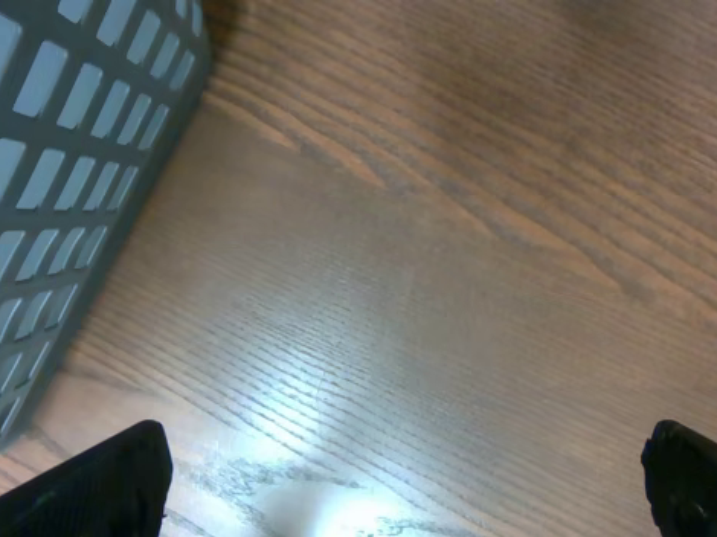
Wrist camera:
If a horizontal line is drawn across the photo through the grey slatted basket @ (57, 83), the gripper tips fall below it.
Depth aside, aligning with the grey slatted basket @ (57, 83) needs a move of 0.123 m left and 0.057 m up.
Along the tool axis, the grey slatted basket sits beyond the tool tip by 0.118 m.
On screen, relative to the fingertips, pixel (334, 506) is lower.
